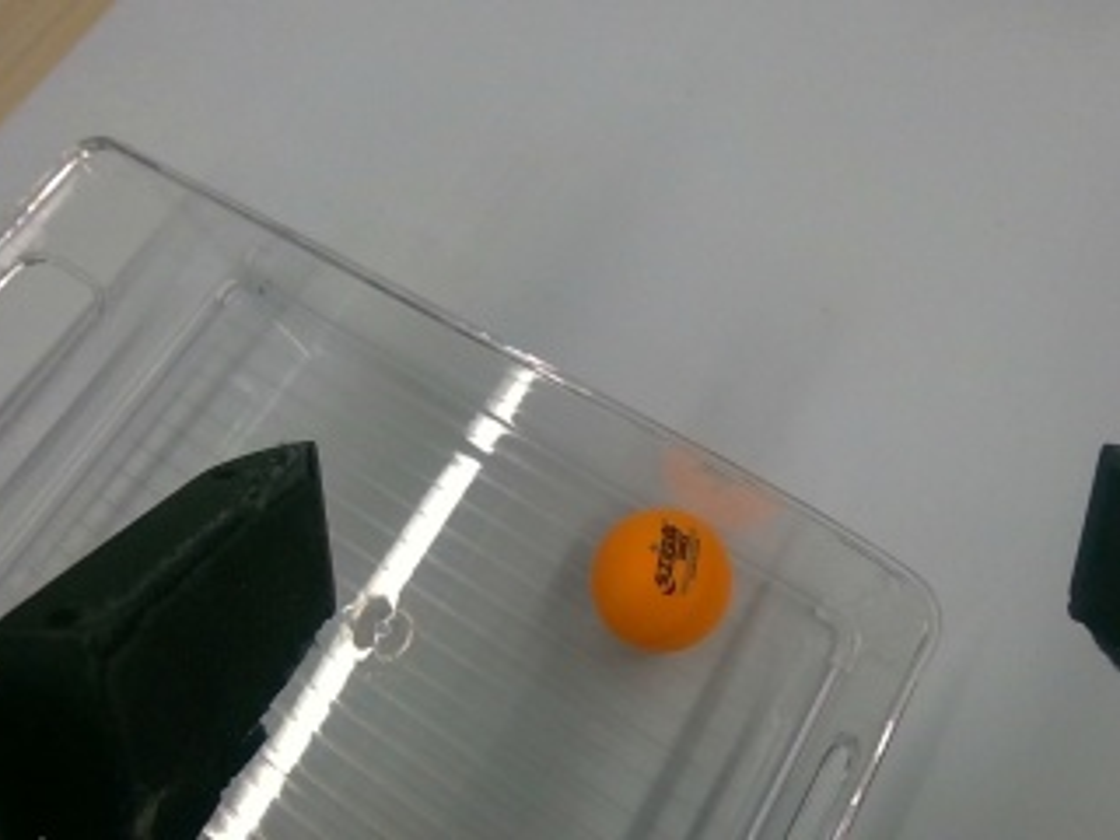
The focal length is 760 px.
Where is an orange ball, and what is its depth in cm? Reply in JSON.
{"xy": [663, 568], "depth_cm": 20.1}
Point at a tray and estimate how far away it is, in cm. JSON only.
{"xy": [152, 341], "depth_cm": 28.0}
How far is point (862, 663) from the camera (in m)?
0.23
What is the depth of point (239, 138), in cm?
30.6
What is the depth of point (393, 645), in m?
0.24
